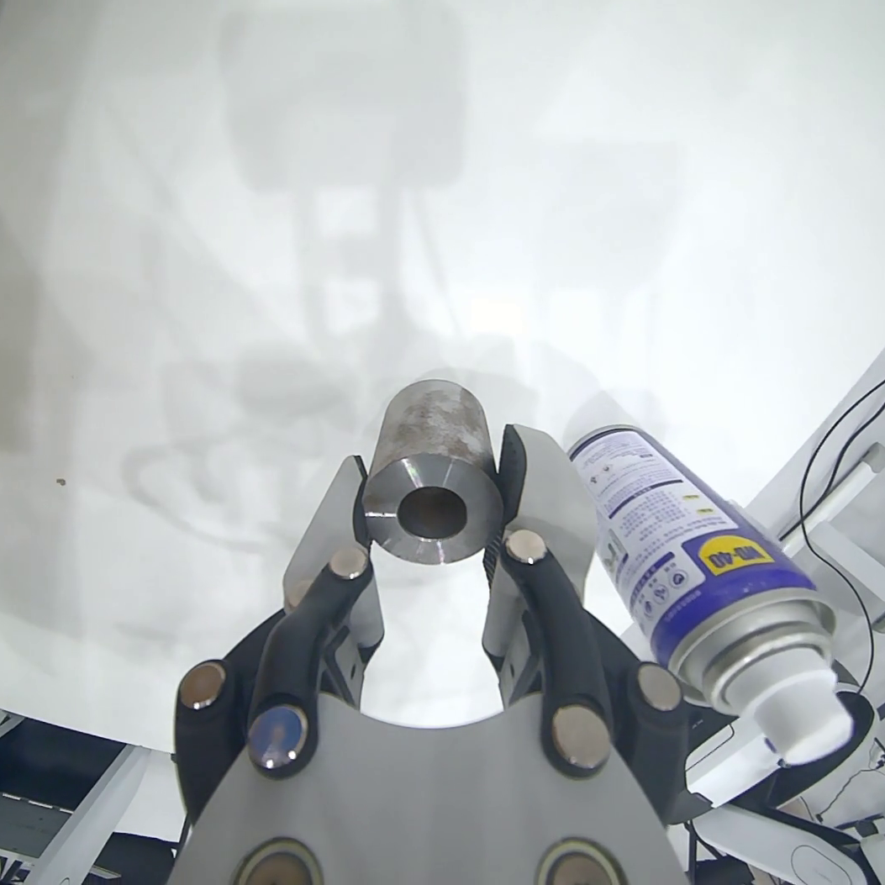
- Determine the physical width of the spray can. Round it.
- 4 centimetres
- longest dimension the spray can
Round it.
- 12 centimetres
- Where along the depth axis is the metal cylinder at <433, 504>, counting from the camera? Round it.
- 11 centimetres
